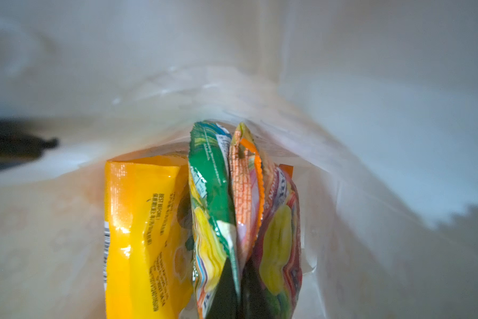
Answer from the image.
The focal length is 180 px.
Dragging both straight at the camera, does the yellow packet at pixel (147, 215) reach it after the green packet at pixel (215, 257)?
Yes.
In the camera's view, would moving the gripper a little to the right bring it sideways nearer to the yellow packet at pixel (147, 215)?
No.
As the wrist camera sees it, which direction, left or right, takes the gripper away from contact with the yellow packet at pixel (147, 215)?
Right.
